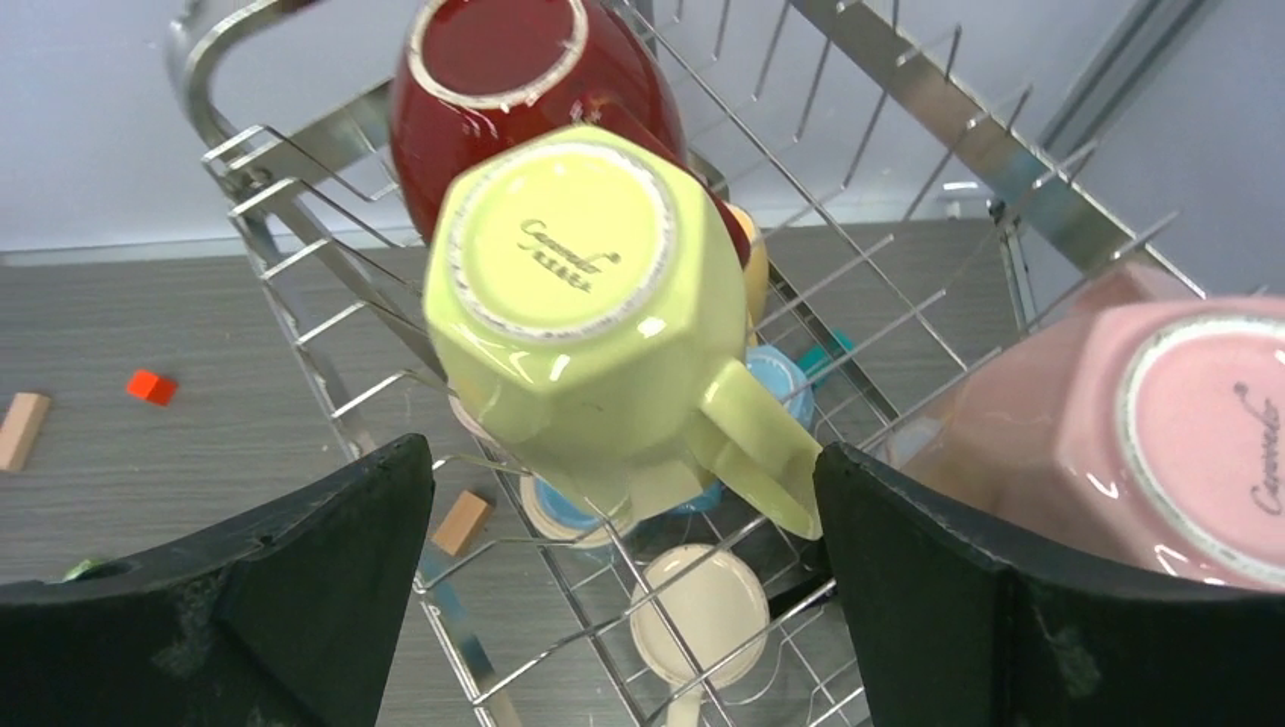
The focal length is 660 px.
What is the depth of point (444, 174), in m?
0.21
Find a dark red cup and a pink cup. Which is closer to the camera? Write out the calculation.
Dark red cup: at (515, 74), depth ≈ 19.1 cm
Pink cup: at (1150, 439), depth ≈ 10.9 cm
Depths: 10.9 < 19.1
Closer to the camera: pink cup
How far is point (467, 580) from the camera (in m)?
0.55
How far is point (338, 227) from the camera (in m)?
0.69
